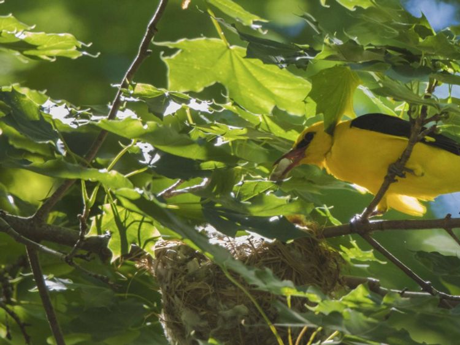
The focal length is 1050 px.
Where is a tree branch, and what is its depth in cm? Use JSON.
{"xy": [404, 157], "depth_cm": 84.5}
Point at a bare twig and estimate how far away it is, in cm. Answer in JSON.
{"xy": [80, 233], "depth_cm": 77.0}
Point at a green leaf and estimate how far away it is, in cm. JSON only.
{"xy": [234, 75], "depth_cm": 80.6}
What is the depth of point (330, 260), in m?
0.88
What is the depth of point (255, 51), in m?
0.70
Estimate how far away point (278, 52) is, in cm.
70.6
